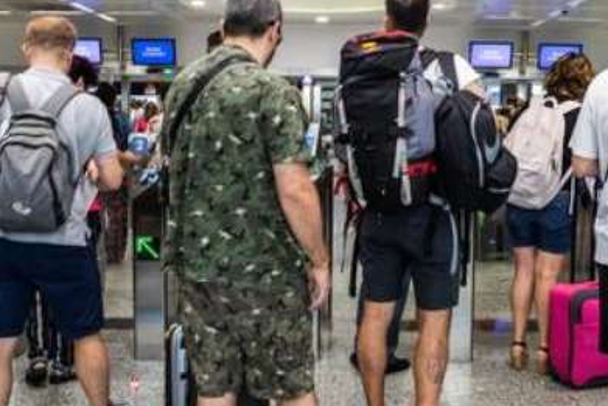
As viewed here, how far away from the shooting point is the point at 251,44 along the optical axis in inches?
85.1

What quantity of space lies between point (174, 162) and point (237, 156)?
0.20m

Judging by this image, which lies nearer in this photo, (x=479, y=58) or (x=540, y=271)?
(x=540, y=271)

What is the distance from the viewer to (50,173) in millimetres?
2471

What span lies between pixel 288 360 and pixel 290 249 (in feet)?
0.98

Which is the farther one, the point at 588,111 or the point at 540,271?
the point at 540,271

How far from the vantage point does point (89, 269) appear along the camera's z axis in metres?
2.73

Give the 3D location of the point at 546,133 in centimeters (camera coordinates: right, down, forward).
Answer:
(115, -33, 357)

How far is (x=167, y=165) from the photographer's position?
7.42 ft

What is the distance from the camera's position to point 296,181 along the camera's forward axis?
2000 millimetres

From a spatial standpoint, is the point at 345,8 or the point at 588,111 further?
the point at 345,8

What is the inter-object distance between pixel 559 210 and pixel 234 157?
2.09 meters

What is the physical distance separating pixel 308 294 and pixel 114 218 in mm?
4663

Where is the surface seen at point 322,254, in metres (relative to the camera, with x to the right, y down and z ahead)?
(0.05, 0.14, 2.12)

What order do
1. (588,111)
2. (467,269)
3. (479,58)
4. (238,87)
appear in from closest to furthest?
(238,87), (588,111), (467,269), (479,58)

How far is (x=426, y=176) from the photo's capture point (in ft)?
8.30

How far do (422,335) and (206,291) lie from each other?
0.91 metres

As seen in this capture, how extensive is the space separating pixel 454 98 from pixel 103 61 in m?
12.8

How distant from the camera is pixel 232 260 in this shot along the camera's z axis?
2076mm

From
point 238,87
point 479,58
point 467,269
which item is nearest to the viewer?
point 238,87

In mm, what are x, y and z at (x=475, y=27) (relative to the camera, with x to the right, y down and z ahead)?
(3212, -3302, 14148)

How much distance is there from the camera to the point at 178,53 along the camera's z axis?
1485cm

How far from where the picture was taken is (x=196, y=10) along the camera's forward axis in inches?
517
